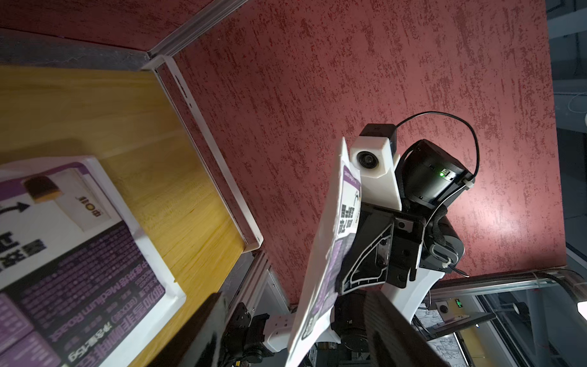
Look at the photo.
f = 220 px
> How far away does the point at x=409, y=247 sit from the point where this was shot? No need to be exact.
0.23 m, roughly.
> Is the gap between the camera and the point at x=541, y=53 smaller than 0.2 m? (yes/no)
No
> Depth comparison between the point at x=163, y=12 and the point at x=106, y=255: which is farther?
The point at x=163, y=12 is farther.
